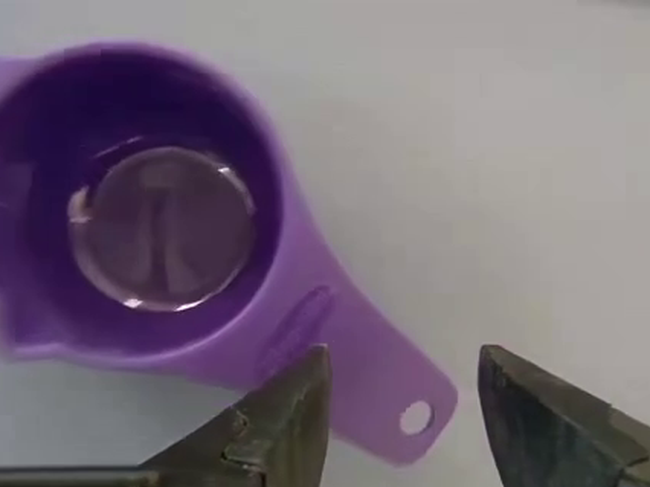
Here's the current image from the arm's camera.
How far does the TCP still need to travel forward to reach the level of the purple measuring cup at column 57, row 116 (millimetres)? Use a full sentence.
Measured along the approach axis, the fingertips are short of the purple measuring cup at column 57, row 116 by 35 millimeters.
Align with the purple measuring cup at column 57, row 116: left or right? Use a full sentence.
The lateral correction needed for the purple measuring cup at column 57, row 116 is to the left.
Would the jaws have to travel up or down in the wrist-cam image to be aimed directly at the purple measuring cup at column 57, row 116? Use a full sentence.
From the wrist cam's viewpoint, getting the tool on the purple measuring cup at column 57, row 116 means going up.
